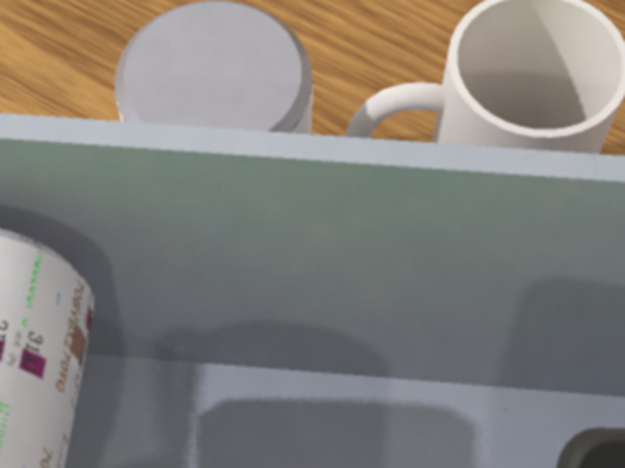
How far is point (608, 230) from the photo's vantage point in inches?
14.42

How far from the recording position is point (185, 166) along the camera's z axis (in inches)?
13.87

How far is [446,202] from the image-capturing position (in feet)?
1.18

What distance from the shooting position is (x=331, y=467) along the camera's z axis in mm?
470

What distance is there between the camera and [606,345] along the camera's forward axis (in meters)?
0.44

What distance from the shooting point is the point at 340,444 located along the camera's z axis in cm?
47.4

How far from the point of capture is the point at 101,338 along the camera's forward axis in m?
0.48

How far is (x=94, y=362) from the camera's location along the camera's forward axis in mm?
491

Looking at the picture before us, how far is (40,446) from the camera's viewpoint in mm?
334
